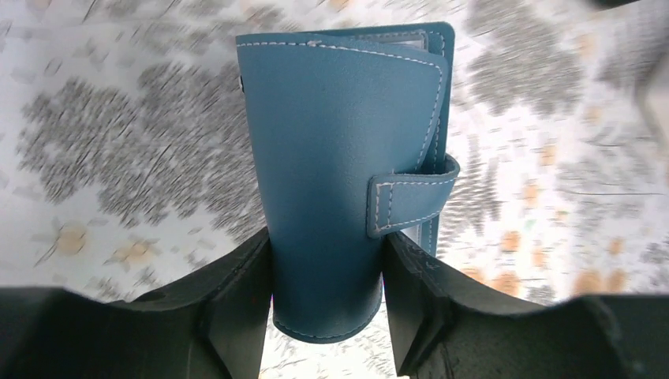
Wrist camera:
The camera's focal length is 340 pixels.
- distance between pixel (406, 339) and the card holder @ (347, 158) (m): 0.06
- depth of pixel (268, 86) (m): 0.10
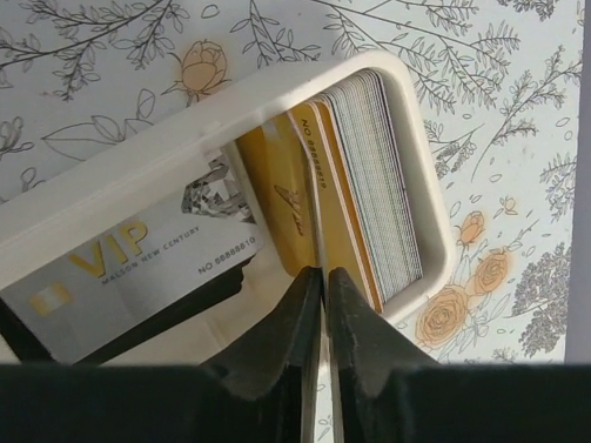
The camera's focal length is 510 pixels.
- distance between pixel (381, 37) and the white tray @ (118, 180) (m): 0.13
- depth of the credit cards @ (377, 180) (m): 0.17
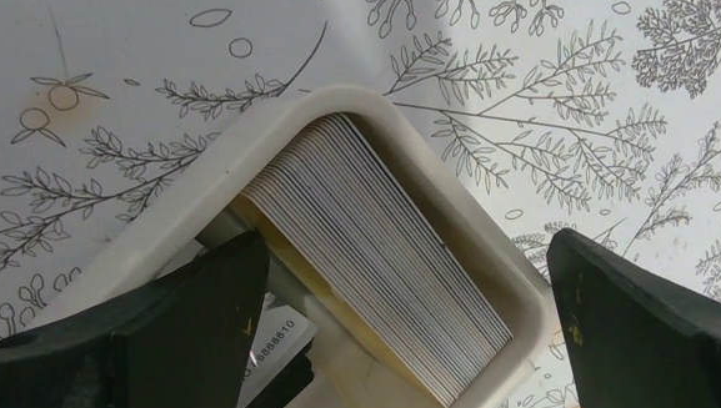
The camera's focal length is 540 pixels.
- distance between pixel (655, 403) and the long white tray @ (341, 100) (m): 0.08
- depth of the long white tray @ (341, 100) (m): 0.12
